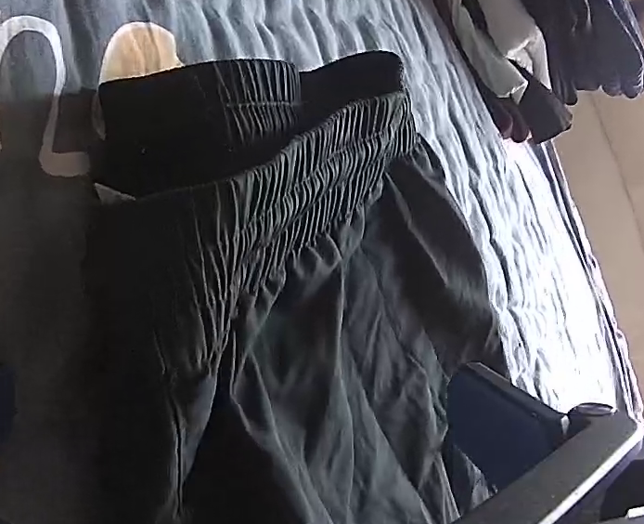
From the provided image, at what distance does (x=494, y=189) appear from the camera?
0.55 m

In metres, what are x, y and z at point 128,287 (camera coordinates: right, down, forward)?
(-0.044, 0.006, 0.154)

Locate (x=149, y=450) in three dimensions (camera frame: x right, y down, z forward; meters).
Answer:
(-0.037, 0.042, 0.147)

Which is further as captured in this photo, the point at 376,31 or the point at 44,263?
the point at 376,31

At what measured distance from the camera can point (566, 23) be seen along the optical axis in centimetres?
57.1

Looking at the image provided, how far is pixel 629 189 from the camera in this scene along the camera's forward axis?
1.48 metres

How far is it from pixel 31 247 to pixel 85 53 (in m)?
0.07

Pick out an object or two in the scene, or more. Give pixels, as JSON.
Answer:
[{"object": "waistband", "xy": [261, 108]}]

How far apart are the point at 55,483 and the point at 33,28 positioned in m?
0.12

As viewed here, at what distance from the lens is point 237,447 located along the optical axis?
0.539 ft

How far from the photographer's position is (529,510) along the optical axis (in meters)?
0.08

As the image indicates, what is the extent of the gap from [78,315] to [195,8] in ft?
0.49

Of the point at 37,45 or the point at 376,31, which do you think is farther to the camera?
the point at 376,31

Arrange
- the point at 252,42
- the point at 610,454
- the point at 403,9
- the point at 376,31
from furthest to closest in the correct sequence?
the point at 403,9, the point at 376,31, the point at 252,42, the point at 610,454

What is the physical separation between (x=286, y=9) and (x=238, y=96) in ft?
0.59

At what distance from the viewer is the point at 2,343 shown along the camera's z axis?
5.70 inches

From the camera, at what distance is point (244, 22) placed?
295 mm

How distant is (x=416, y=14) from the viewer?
53.1 centimetres
